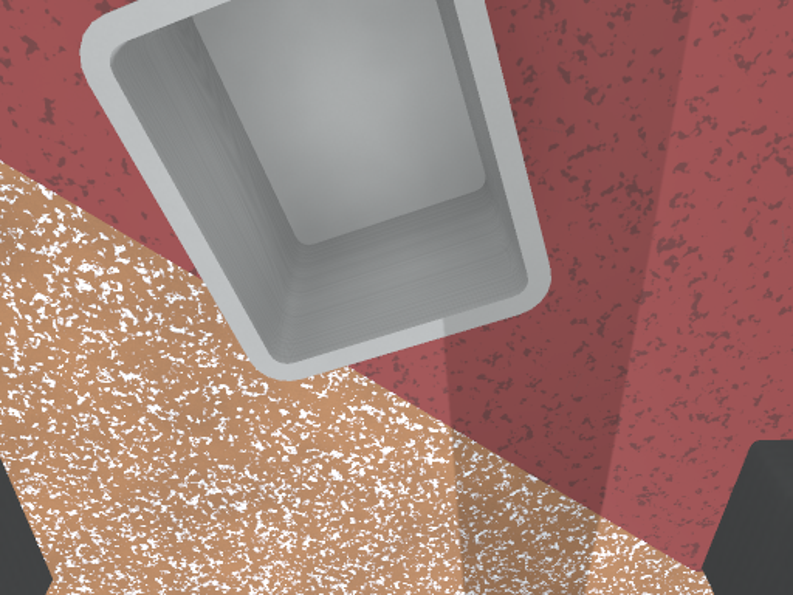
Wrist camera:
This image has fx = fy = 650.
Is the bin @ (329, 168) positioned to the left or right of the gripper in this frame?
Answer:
Left.
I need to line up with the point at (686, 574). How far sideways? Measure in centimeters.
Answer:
15.9 centimeters to the right.
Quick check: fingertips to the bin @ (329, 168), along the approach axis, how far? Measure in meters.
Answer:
About 0.150 meters.
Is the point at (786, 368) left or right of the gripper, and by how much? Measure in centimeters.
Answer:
16.8 centimeters to the right.
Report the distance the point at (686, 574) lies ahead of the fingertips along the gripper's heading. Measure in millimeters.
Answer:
About 154 millimeters.
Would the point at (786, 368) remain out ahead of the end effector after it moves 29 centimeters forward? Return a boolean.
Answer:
False
